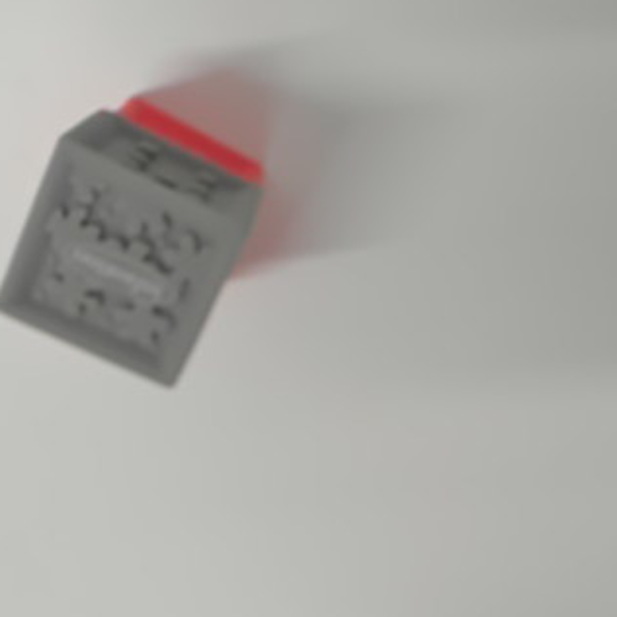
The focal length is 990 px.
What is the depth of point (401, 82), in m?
0.359
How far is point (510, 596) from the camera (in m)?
0.436
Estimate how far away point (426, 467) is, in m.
0.414
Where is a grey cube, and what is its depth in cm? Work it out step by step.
Position in the image: (135, 235)
Opposite edges: (35, 202), (222, 287)
Size in the image = √((222 − 35)² + (287 − 202)²) = 205 px
Physical size ≈ 5.5 cm
Distance = focal length × physical size / size in the image = 990 × 5.5 / 205 = 26.6 cm
